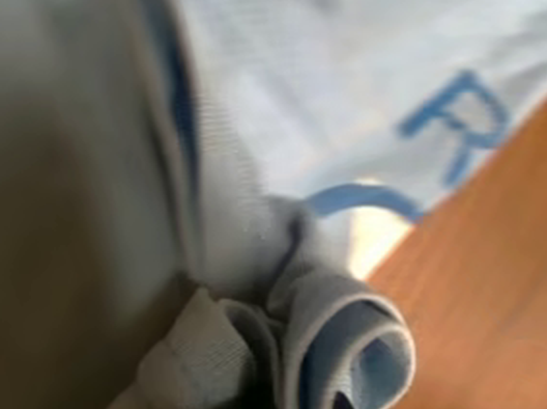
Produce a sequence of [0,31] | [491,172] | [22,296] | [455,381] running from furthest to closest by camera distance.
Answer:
[455,381], [491,172], [22,296], [0,31]

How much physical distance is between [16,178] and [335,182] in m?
0.086

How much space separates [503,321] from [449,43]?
0.387 ft

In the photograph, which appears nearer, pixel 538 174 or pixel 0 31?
pixel 0 31

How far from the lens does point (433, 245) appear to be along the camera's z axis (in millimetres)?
211

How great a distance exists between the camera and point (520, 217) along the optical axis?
0.743 feet

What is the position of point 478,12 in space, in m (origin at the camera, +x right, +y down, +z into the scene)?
(0.059, -0.055, 0.177)

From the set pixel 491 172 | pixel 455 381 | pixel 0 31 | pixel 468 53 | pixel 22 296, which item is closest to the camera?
pixel 0 31

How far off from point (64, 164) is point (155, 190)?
0.019 metres

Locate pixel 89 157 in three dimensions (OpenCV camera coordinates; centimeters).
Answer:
(-3.6, -0.9, 12.5)

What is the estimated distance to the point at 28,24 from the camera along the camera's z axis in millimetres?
112

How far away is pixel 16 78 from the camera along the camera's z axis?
11.5cm

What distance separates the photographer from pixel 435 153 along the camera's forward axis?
187 millimetres

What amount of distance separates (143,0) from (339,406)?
0.255 feet

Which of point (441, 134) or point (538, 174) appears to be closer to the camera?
point (441, 134)

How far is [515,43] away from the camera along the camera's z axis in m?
0.192

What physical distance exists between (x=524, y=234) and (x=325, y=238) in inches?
3.76

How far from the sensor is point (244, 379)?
0.110 meters

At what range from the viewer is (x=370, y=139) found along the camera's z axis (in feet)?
0.584

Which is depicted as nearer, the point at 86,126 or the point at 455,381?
the point at 86,126

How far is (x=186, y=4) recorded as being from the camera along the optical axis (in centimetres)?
11.6

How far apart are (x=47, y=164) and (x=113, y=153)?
12 millimetres

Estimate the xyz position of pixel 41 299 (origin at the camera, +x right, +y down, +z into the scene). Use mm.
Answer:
(-48, 20, 134)
